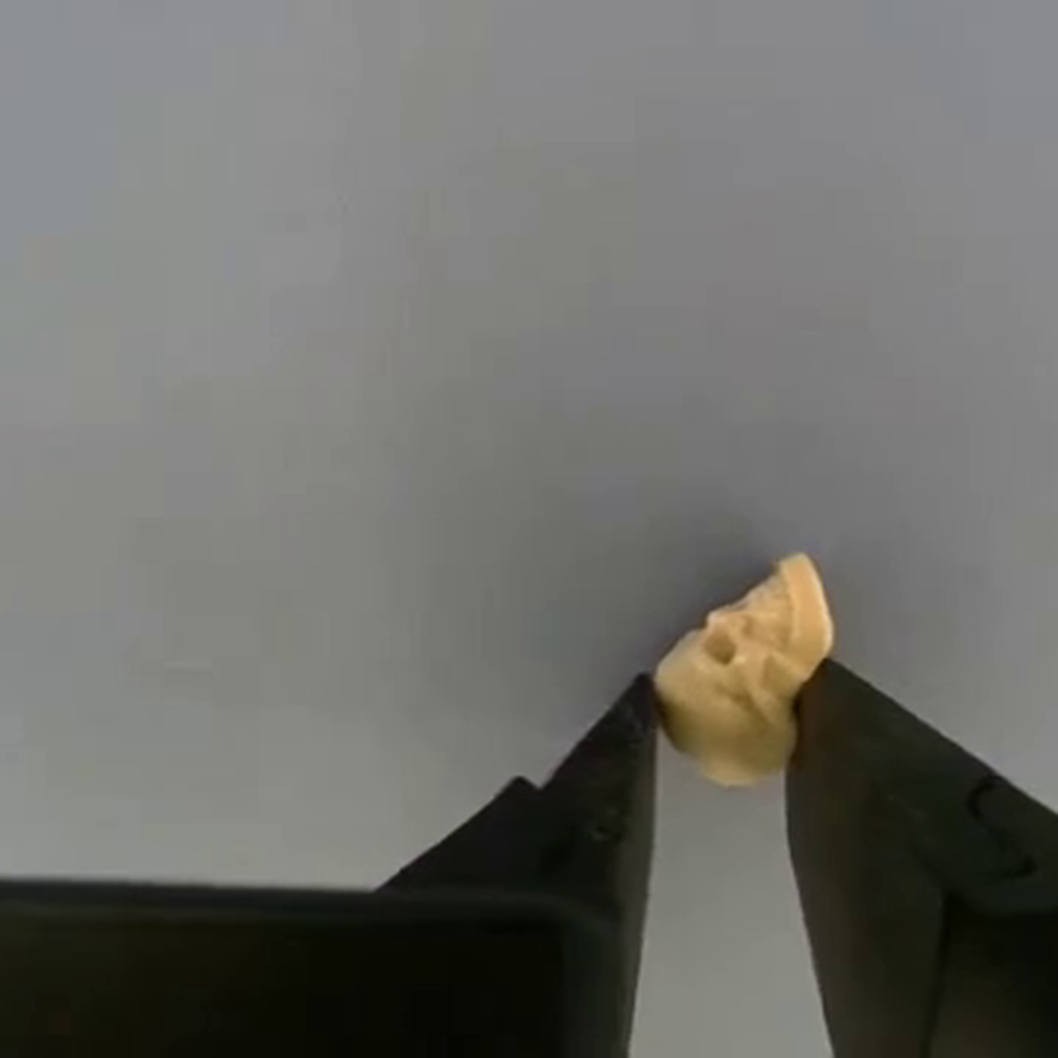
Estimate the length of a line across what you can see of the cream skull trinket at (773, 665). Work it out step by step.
Real size ≈ 2.1 cm
Endpoints: (679, 750), (830, 615)
Size in pixels = √((830 − 679)² + (750 − 615)²) = 203 px
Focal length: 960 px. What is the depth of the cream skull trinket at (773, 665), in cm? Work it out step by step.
Depth = focal length × real size ÷ size in pixels = 960 × 2.1 ÷ 203 = 9.9 cm
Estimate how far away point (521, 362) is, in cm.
9.6
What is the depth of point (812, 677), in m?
0.097
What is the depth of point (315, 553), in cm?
10.1
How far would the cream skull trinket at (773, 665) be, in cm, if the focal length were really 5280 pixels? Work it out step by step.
Depth = focal length × real size ÷ size in pixels = 5280 × 2.1 ÷ 203 = 54.6 cm
